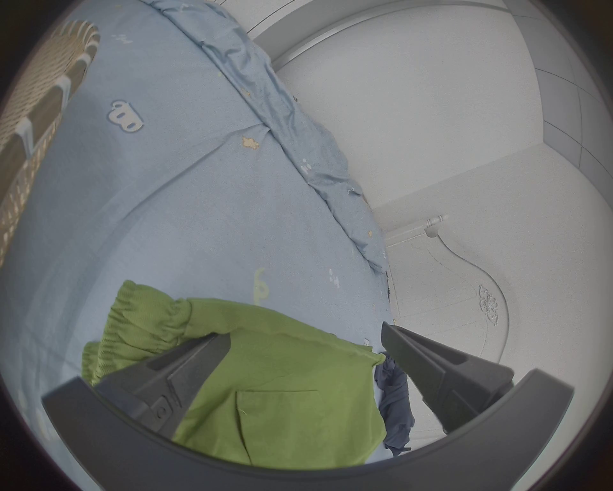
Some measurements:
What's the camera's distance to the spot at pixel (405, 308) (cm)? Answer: About 84.7 centimetres.
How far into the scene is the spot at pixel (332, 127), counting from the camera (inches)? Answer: About 44.8 inches.
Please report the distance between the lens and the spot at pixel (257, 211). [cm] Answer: About 21.4 centimetres.
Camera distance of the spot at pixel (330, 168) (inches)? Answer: About 18.3 inches.
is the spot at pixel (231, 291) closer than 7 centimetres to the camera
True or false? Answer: False.
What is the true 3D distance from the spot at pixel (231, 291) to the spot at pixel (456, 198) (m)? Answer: About 1.707 metres.
